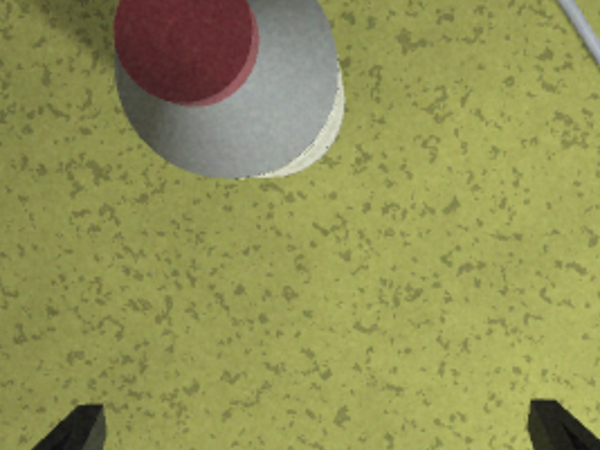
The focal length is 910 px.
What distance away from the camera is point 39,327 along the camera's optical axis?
410mm

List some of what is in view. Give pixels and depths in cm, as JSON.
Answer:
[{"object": "bottle", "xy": [214, 52], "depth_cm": 19.7}]

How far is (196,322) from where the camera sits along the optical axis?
0.41 meters

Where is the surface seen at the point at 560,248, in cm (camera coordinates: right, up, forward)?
(11.3, -1.0, 39.3)

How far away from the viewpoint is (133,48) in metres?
0.20

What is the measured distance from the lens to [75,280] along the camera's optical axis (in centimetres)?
40.8

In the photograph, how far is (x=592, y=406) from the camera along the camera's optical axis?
396 millimetres

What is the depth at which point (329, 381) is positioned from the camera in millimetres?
403

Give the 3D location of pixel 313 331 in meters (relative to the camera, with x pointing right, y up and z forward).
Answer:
(0.006, -0.047, 0.402)

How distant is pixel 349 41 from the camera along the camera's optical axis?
39.4cm

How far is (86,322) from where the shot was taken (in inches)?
16.08
